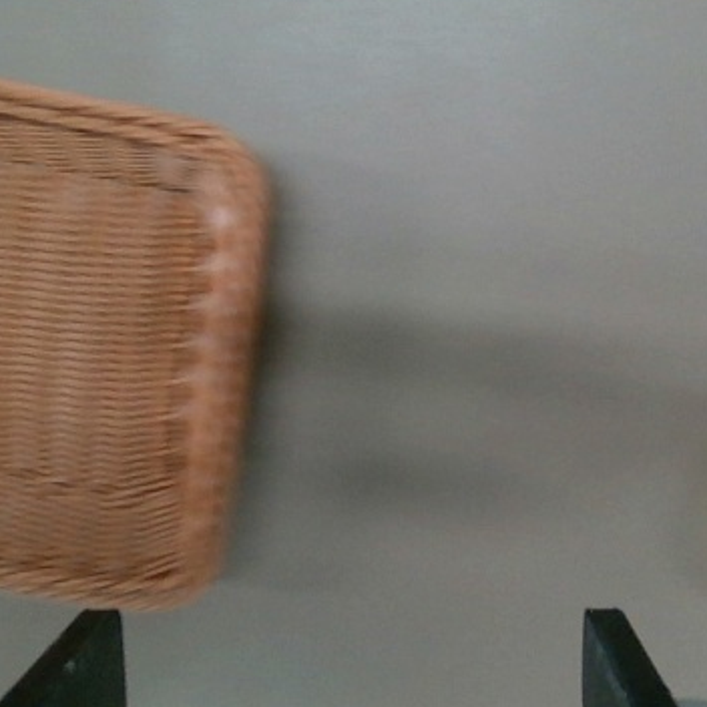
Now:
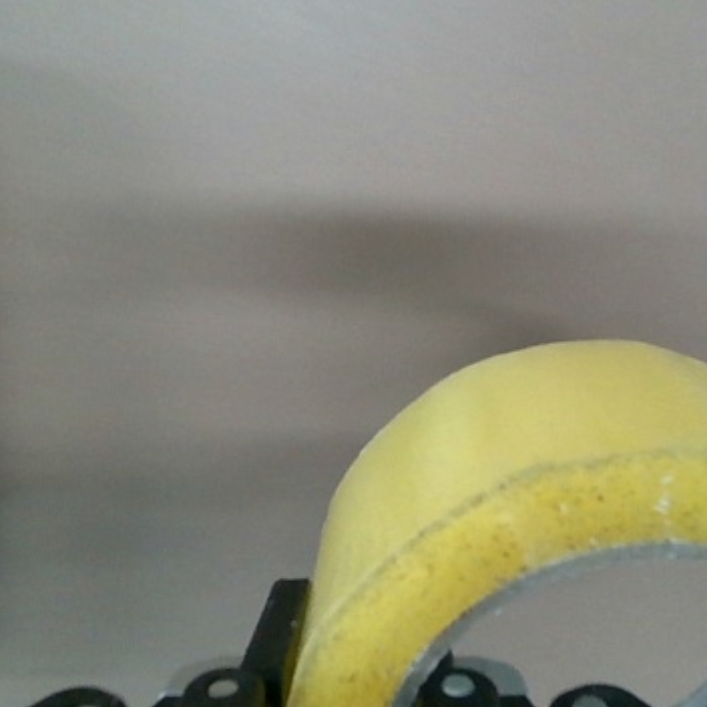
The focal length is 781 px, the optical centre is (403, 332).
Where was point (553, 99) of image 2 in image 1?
[682, 211]
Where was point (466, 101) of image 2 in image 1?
[625, 209]
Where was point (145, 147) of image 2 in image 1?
[415, 226]
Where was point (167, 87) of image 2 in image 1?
[435, 189]
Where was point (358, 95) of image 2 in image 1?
[556, 201]
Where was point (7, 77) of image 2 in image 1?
[337, 177]
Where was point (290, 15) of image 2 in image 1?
[518, 149]
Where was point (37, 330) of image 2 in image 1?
[326, 341]
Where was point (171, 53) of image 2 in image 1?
[441, 168]
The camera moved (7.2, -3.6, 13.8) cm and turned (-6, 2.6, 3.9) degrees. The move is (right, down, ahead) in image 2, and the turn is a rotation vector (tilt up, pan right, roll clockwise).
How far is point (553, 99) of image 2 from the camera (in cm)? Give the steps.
Same point in image 1: (682, 211)
Lens distortion: small
With the camera's turn undone = (682, 211) rotated by (6, -2.6, -3.9) degrees = (637, 110)
Shift in x = 637 - 553 = 84 px
Pixels from centre = 637 - 403 = 234 px
Depth = (focal length * move right - pixels from centre * move ahead) / shift = (781 * 7.2 - 234 * 13.8) / 84 = (5623.2 - 3229.2) / 84 = 2394 / 84 = 28.5 cm
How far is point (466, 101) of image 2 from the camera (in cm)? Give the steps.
Same point in image 1: (625, 209)
Lens distortion: small
With the camera's turn undone = (625, 209) rotated by (6, -2.6, -3.9) degrees = (580, 112)
Shift in x = 580 - 466 = 114 px
Pixels from centre = 580 - 403 = 177 px
Depth = (focal length * move right - pixels from centre * move ahead) / shift = (781 * 7.2 - 177 * 13.8) / 114 = (5623.2 - 2442.6) / 114 = 3180.6 / 114 = 27.9 cm
